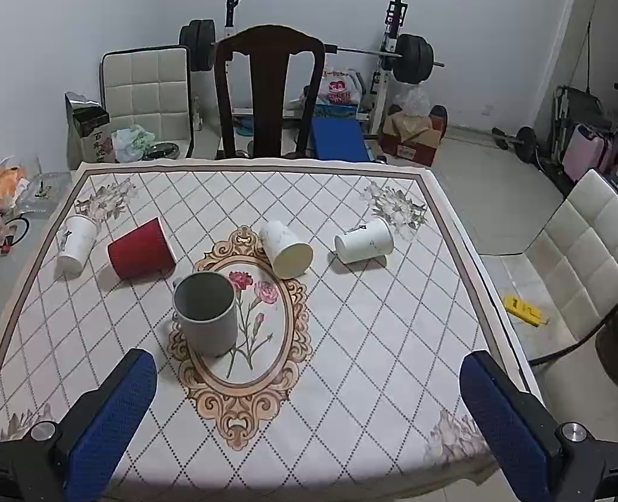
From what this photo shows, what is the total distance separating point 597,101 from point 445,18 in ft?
5.822

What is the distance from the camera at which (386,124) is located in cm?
225.9

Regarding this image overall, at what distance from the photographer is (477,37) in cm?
214.1

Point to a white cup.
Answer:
(77, 244)

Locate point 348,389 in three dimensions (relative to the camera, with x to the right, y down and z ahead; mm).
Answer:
(56, 193, 487)

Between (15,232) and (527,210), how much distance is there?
8.551 ft

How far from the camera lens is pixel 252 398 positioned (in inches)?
18.28

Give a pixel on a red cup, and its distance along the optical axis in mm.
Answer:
(141, 248), 546 mm

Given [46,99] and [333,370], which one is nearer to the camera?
[333,370]

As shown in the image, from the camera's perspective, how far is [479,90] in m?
2.481

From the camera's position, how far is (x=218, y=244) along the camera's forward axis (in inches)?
25.90

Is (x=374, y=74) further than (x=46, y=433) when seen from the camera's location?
Yes

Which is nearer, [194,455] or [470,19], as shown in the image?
[194,455]

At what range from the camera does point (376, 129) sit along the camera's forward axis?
7.746 feet

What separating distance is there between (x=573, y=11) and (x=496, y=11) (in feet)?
2.534

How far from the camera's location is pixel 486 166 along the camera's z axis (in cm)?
248.1

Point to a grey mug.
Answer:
[206, 315]

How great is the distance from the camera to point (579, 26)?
195.4 cm

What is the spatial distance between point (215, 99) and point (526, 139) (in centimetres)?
247.7

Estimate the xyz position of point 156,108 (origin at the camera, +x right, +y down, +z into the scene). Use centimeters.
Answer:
(-65.1, -60.9, 139.3)

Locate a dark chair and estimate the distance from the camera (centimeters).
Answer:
[272,94], 132.6 centimeters
